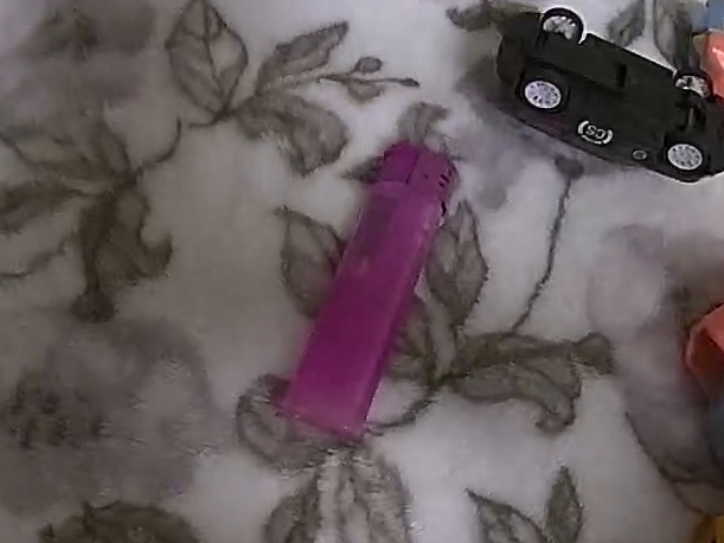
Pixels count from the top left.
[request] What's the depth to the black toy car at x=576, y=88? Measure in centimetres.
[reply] 18.2 cm
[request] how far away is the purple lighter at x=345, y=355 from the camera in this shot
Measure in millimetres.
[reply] 173 mm
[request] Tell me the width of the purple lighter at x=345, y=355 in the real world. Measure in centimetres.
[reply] 1.9 cm
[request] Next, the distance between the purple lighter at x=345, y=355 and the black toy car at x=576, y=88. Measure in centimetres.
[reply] 9.8 cm
